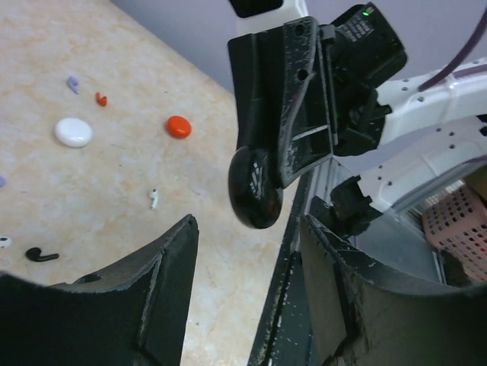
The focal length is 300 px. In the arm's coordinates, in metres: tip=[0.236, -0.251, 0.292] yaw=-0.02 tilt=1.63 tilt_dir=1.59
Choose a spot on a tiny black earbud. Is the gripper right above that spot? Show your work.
Tiny black earbud: at (33, 255)
Spot straight below the gripper: (130, 353)
Offset right in the picture: about -0.134 m
Offset up in the picture: about 0.076 m
Picture right, in the arm's axes = (cos(yaw), sin(yaw)) = (cos(-0.02), sin(-0.02)) = (1.000, -0.020)
Picture up, in the arm's axes = (-sin(yaw), cos(yaw)) = (0.020, 1.000)
Move = offset right * picture right + offset up * picture up = -0.134 * (1.000, -0.020) + 0.076 * (0.020, 1.000) = (-0.132, 0.079) m
Goal = tip + move = (0.236, -0.251) + (-0.132, 0.079) = (0.104, -0.172) m
Distance to move = sqrt((-0.132)^2 + 0.079^2) = 0.154 m
Lined up (within 0.02 m)? 0.154 >= 0.02, so no
